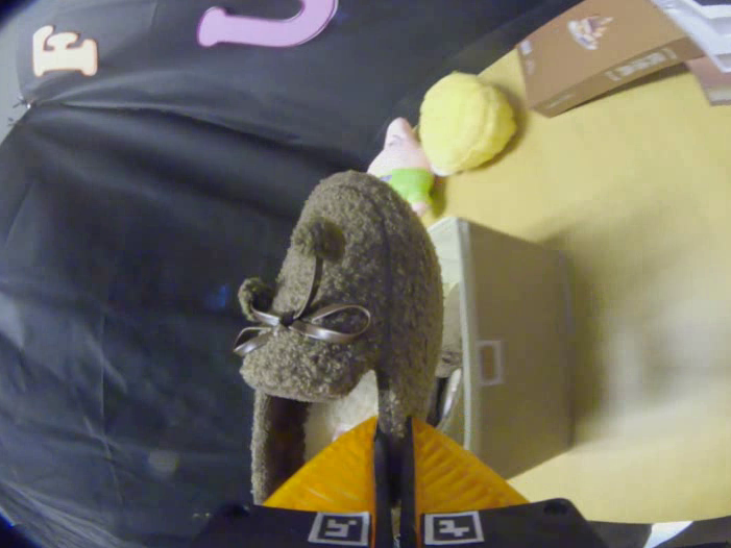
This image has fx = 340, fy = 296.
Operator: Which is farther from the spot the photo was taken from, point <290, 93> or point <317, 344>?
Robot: Point <290, 93>
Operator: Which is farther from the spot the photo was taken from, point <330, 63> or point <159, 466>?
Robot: Point <330, 63>
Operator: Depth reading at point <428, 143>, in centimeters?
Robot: 49.9 cm
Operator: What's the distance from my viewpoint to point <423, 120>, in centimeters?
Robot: 50.1 cm
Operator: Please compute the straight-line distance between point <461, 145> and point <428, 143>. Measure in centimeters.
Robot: 7.6 cm
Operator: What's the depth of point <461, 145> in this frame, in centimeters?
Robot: 43.9 cm
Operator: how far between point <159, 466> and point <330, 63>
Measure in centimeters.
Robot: 116.4 cm
